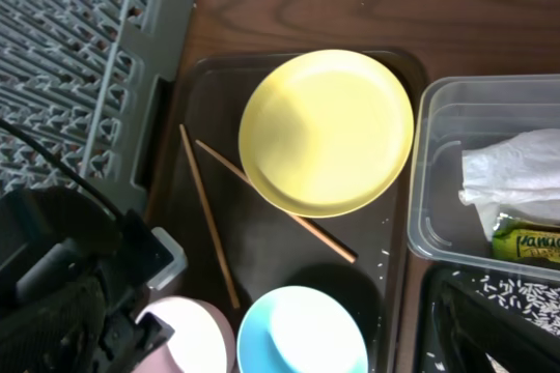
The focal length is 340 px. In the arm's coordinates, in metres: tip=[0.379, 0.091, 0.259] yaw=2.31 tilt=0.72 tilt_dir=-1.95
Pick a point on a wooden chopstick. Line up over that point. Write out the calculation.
Wooden chopstick: pixel (348, 255)
Spot straight below the gripper: (360, 271)
Offset right in the image ≈ -0.010 m
Offset up in the image ≈ 0.016 m
Image right, in the arm's axes = (cos(yaw), sin(yaw)) = (cos(2.31), sin(2.31)) = (-0.674, 0.739)
Image up, in the arm's axes = (-sin(yaw), cos(yaw)) = (-0.739, -0.674)
Move = offset right · image right + offset up · image up = -0.010 · (-0.674, 0.739) + 0.016 · (-0.739, -0.674) = (-0.005, -0.018) m
New position = tip + move = (0.379, 0.091) + (-0.005, -0.018) = (0.374, 0.073) m
Length of the move = √((-0.005)² + (-0.018)²) = 0.019 m
Lined up to begin with (within 0.02 m)? 0.019 < 0.02, so yes
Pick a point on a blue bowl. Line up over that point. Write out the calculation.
Blue bowl: pixel (299, 336)
Spot straight below the gripper: (360, 271)
Offset right in the image ≈ -0.064 m
Offset up in the image ≈ -0.065 m
Image right, in the arm's axes = (cos(yaw), sin(yaw)) = (cos(2.31), sin(2.31)) = (-0.674, 0.739)
Image up, in the arm's axes = (-sin(yaw), cos(yaw)) = (-0.739, -0.674)
Move = offset right · image right + offset up · image up = -0.064 · (-0.674, 0.739) + (-0.065) · (-0.739, -0.674) = (0.091, -0.003) m
New position = tip + move = (0.379, 0.091) + (0.091, -0.003) = (0.470, 0.088) m
Length of the move = √(0.091² + (-0.003)²) = 0.091 m
Lined up to begin with (within 0.02 m)? 0.091 ≥ 0.02, so no
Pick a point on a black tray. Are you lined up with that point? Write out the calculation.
Black tray: pixel (278, 255)
Spot straight below the gripper: (360, 271)
Offset right in the image ≈ -0.086 m
Offset up in the image ≈ 0.015 m
Image right, in the arm's axes = (cos(yaw), sin(yaw)) = (cos(2.31), sin(2.31)) = (-0.674, 0.739)
Image up, in the arm's axes = (-sin(yaw), cos(yaw)) = (-0.739, -0.674)
Move = offset right · image right + offset up · image up = -0.086 · (-0.674, 0.739) + 0.015 · (-0.739, -0.674) = (0.047, -0.074) m
New position = tip + move = (0.379, 0.091) + (0.047, -0.074) = (0.426, 0.017) m
Length of the move = √(0.047² + (-0.074)²) = 0.088 m
Lined up (within 0.02 m)? 0.088 ≥ 0.02, so no
